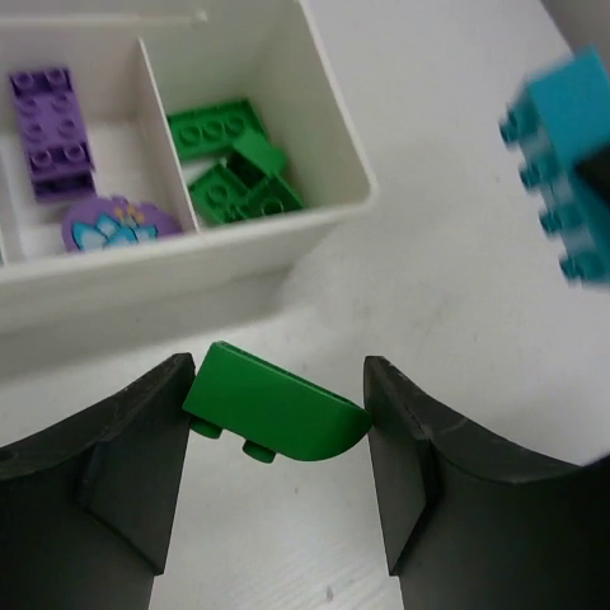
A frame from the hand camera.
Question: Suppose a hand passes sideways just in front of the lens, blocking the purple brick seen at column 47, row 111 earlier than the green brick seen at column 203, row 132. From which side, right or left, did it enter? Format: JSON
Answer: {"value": "left"}

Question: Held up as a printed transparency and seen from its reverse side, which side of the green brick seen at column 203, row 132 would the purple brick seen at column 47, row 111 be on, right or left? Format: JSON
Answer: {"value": "right"}

